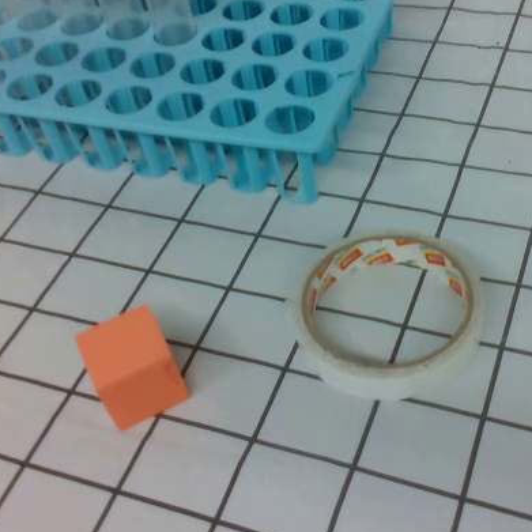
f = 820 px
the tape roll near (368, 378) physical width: 9.2 cm
